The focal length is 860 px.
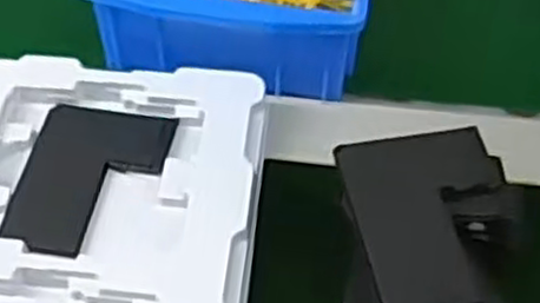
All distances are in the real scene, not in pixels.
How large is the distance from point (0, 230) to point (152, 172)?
0.222 ft

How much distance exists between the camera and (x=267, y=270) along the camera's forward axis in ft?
1.200

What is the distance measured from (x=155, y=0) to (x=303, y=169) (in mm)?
104

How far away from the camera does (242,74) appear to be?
0.402 m

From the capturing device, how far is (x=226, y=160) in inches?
14.82

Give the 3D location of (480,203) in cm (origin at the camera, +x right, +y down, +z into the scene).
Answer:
(8.1, 2.0, 33.4)

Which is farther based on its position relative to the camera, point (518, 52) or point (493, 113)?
point (518, 52)

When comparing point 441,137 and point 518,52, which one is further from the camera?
point 518,52

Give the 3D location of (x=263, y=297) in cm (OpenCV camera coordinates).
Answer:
(-0.3, 6.0, 35.8)

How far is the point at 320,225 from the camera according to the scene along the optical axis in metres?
0.380

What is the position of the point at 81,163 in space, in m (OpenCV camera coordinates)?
(-0.083, 0.005, 0.383)

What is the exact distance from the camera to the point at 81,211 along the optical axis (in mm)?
367

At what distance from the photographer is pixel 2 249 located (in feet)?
1.135

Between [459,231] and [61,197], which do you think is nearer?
[459,231]

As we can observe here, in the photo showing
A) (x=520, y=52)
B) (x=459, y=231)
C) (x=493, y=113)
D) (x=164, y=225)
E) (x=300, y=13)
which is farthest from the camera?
(x=520, y=52)

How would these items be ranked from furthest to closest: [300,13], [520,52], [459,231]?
[520,52]
[300,13]
[459,231]

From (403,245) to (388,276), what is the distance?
0.014 m

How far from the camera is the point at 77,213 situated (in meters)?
0.366

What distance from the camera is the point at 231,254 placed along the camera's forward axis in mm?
348

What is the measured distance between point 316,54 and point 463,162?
0.096 m

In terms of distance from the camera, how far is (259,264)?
0.368 m

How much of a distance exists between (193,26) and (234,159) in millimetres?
73

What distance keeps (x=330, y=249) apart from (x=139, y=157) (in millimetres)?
93
